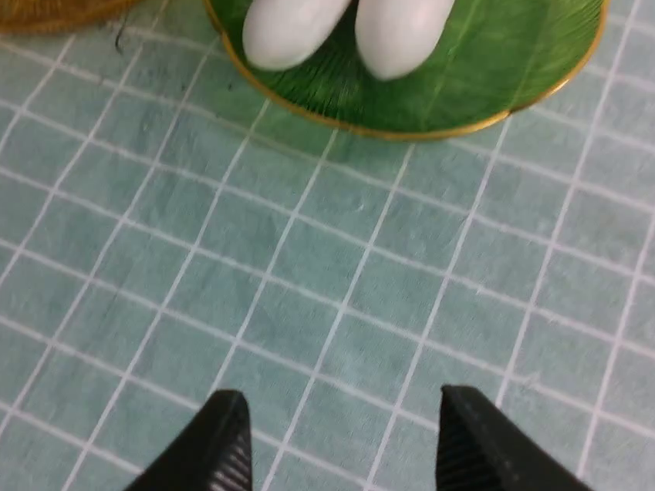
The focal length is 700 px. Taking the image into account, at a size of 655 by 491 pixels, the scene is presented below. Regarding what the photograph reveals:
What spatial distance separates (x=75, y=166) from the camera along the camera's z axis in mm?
438

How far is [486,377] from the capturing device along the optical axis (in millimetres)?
376

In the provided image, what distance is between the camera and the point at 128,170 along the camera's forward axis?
0.434 metres

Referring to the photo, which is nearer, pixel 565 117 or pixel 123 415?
pixel 123 415

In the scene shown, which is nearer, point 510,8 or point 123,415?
point 123,415

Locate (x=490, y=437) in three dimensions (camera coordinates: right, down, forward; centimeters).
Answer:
(2.2, 2.6, 9.5)

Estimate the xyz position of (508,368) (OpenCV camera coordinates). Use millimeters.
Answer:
(97, 66, 378)

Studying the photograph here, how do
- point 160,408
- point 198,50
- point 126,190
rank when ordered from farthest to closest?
1. point 198,50
2. point 126,190
3. point 160,408

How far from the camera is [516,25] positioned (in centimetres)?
46.2

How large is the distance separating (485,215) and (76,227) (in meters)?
0.245

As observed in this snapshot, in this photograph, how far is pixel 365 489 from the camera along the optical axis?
352mm

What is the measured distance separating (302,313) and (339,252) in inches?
1.72

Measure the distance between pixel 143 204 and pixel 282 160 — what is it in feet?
0.292

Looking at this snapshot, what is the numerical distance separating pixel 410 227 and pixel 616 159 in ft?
0.432

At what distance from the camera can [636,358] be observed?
0.379 m

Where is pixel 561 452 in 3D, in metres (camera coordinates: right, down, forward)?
(0.118, 0.105, 0.355)

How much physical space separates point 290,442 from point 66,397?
12.7 cm

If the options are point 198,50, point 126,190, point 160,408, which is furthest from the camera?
point 198,50

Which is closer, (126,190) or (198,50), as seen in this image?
(126,190)

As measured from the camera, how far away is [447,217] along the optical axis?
0.415 metres

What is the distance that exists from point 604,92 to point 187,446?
1.368 ft

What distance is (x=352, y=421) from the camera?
1.201 feet

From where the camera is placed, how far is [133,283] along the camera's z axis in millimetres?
406
